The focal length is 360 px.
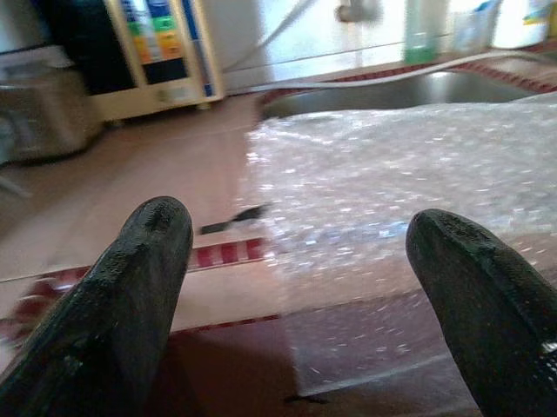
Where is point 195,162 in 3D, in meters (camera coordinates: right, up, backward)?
(-0.108, 0.057, -0.442)

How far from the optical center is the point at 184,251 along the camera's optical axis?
3.74 inches

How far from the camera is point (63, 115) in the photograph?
1.619 ft

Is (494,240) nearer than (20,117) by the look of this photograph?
Yes

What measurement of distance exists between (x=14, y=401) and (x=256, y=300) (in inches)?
9.97

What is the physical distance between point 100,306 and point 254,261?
0.733ft

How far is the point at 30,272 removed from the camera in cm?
30.1

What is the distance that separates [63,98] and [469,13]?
72.7cm

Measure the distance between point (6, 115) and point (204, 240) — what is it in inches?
15.18

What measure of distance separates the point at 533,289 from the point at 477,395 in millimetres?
26

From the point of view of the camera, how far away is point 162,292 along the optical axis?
0.08m

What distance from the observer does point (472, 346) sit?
7.2 centimetres

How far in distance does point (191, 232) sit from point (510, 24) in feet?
2.77

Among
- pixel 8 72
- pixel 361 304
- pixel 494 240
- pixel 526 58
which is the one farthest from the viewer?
pixel 526 58

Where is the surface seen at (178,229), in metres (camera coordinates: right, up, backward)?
(-0.026, -0.006, -0.091)

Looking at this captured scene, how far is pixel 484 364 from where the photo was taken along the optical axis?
69mm

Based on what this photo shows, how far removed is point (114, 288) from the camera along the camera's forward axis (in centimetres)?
6.3

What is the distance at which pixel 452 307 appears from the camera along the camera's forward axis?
0.261 ft

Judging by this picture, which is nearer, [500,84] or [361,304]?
[361,304]

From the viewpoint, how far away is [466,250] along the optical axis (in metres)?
0.08

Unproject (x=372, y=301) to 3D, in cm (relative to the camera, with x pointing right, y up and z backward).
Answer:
(7.4, -7.7, -28.8)

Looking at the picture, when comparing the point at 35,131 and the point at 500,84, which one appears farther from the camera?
the point at 500,84

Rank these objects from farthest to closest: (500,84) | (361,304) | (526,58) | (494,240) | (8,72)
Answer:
1. (526,58)
2. (500,84)
3. (8,72)
4. (361,304)
5. (494,240)
